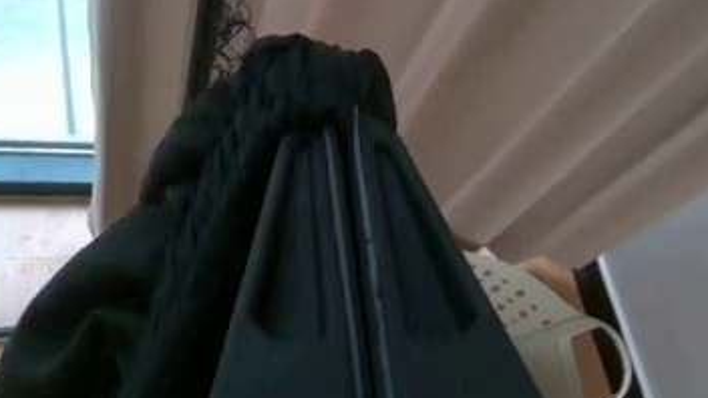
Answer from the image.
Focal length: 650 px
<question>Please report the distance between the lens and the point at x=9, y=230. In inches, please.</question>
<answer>46.7in</answer>
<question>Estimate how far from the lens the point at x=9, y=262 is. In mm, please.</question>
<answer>1160mm</answer>
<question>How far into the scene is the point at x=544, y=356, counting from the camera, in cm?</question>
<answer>113.8cm</answer>
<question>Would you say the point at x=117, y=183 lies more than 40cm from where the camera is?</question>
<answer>yes</answer>
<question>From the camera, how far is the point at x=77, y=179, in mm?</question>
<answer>1275mm</answer>
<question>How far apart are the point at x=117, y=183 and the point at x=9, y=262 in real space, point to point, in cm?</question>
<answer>32.1cm</answer>
